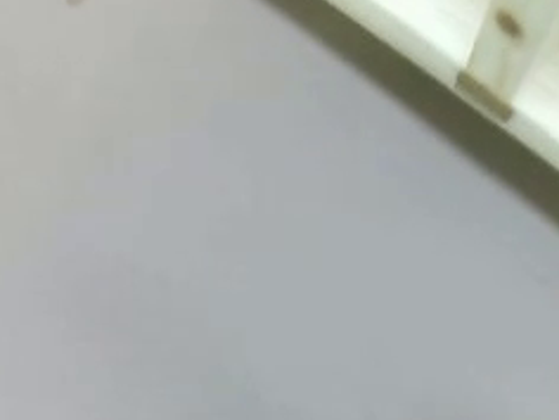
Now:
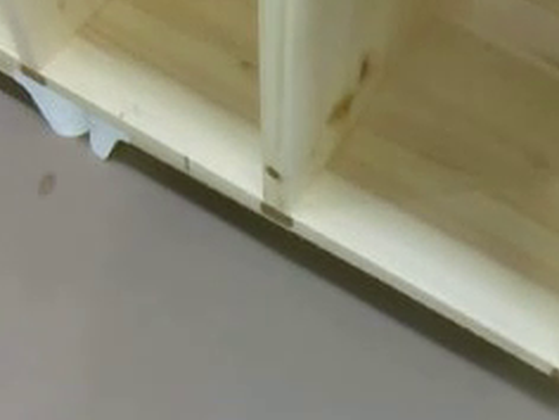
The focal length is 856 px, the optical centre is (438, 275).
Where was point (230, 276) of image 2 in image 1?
[375, 177]
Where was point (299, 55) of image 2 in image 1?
out of view
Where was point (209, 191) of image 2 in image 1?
[353, 23]
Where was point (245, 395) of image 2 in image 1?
[379, 391]
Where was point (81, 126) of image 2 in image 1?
out of view
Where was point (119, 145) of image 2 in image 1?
out of view
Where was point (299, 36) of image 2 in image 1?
out of view
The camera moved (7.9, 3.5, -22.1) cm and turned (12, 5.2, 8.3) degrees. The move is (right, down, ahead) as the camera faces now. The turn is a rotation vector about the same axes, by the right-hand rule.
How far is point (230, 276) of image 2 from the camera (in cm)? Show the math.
In image 1: (375, 177)
Lens distortion: small
With the camera's turn undone = (375, 177) rotated by (-12, -5.2, -8.3) degrees = (296, 372)
Disparity in y = 372 - 276 = 96 px
Pixels from centre = 372 - 275 = 97 px
Depth = (focal length · move down - pixels from centre · move ahead) / disparity = (856 · 3.5 - 97 · (-22.1)) / 96 = (2996 - (-2143.7)) / 96 = 5139.7 / 96 = 53.5 cm
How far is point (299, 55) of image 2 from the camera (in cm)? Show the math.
In image 1: out of view, so can't triangulate
Depth by eye ≈ 36.1 cm
